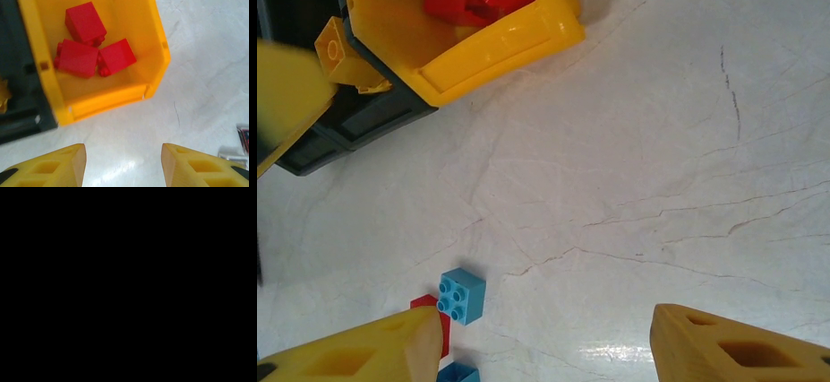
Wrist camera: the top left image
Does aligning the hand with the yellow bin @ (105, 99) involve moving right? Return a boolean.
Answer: false
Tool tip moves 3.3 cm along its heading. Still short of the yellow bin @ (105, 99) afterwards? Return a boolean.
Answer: true
